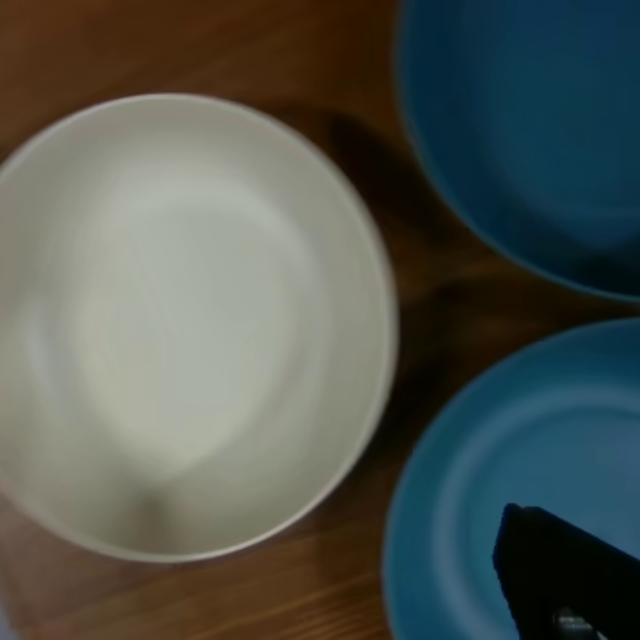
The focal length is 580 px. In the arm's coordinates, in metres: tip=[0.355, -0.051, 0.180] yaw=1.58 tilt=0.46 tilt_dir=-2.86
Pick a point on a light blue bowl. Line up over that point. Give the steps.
Light blue bowl: at (607, 116)
Going straight down, the gripper lands at: (290, 393)
Error right in the picture ≈ 0.145 m
Error up in the picture ≈ 0.131 m
Picture right, in the arm's axes = (cos(yaw), sin(yaw)) = (cos(1.58), sin(1.58)) = (-0.009, 1.000)
Picture up, in the arm's axes = (-sin(yaw), cos(yaw)) = (-1.000, -0.009)
Move = error right * picture right + error up * picture up = 0.145 * (-0.009, 1.000) + 0.131 * (-1.000, -0.009) = (-0.132, 0.144) m
New position = tip + move = (0.355, -0.051) + (-0.132, 0.144) = (0.223, 0.093) m
Length of the move = sqrt((-0.132)^2 + 0.144^2) = 0.195 m
Lined up before moving (within 0.02 m)? 0.195 >= 0.02, so no
